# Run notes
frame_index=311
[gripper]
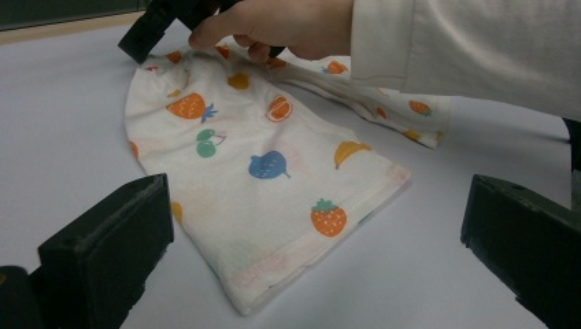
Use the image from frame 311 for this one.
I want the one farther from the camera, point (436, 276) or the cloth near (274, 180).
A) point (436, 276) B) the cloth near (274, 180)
B
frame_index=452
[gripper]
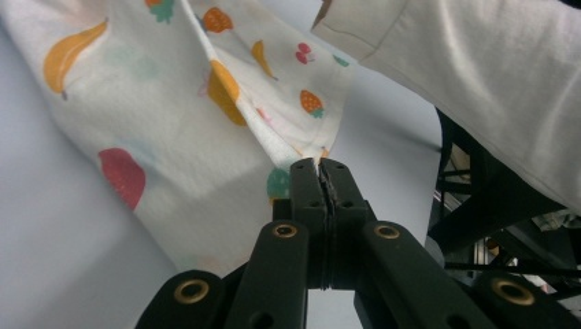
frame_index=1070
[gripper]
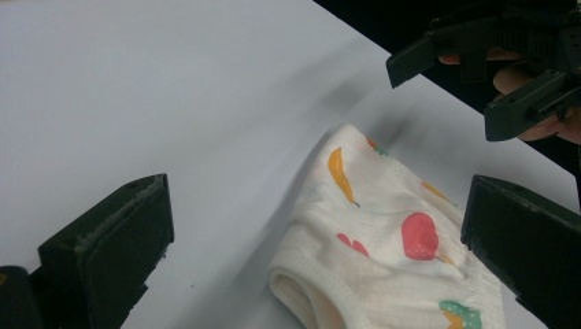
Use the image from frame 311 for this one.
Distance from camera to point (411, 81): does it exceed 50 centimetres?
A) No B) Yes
A
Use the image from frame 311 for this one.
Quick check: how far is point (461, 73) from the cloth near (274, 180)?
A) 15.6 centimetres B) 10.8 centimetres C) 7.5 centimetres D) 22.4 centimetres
A
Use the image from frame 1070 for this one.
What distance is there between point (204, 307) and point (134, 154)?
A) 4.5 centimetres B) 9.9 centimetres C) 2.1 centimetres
B
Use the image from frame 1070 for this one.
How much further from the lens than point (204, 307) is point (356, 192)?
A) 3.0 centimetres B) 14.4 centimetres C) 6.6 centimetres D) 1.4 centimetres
C
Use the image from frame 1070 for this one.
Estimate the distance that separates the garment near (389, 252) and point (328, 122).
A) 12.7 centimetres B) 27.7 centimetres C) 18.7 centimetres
A
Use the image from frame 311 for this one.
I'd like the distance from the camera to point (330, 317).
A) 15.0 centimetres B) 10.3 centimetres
A
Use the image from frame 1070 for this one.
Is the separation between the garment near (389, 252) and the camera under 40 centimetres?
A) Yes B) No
A
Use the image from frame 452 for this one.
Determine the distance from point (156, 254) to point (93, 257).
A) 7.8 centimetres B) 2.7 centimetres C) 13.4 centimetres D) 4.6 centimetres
B
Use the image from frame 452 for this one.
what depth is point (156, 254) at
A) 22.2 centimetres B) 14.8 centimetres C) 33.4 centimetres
B
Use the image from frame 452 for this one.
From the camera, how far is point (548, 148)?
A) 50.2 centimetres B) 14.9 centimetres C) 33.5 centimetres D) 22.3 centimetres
D
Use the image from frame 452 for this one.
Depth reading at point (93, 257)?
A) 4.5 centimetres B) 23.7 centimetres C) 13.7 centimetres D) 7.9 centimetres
C
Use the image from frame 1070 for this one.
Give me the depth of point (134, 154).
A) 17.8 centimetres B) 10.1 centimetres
A
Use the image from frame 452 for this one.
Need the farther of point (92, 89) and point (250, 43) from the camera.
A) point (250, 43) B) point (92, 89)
A
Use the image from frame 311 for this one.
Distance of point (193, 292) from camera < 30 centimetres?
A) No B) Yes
B
